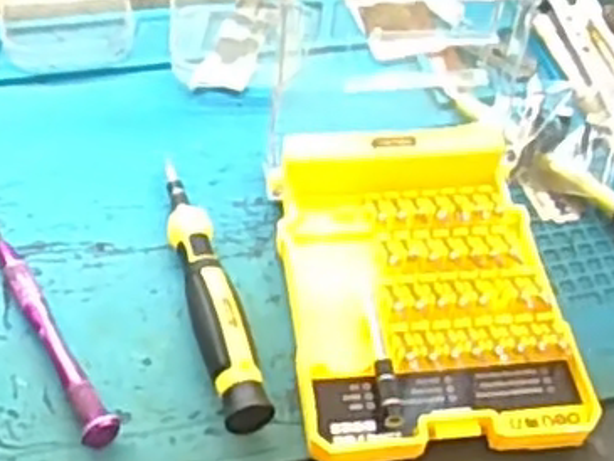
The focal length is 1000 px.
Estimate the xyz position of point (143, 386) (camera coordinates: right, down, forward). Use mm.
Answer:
(-61, 57, 379)

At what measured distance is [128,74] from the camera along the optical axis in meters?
0.47

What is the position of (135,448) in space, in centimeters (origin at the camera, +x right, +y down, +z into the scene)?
(-6.1, 7.6, 36.5)

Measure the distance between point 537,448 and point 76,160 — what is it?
0.738ft

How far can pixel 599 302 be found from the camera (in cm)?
41.7

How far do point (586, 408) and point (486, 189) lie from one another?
0.10 m

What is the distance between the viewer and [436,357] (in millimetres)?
373

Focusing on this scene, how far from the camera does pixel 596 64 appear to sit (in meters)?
0.49

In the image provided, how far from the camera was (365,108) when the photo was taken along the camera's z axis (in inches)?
18.82

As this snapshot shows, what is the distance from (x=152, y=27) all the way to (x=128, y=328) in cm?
16.3

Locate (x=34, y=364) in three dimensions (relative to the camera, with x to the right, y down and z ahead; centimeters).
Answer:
(-10.2, 4.9, 37.9)

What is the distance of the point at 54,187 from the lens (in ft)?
1.42

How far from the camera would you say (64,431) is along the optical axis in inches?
14.40

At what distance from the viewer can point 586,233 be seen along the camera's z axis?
438 mm

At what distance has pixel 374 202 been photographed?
0.42 m
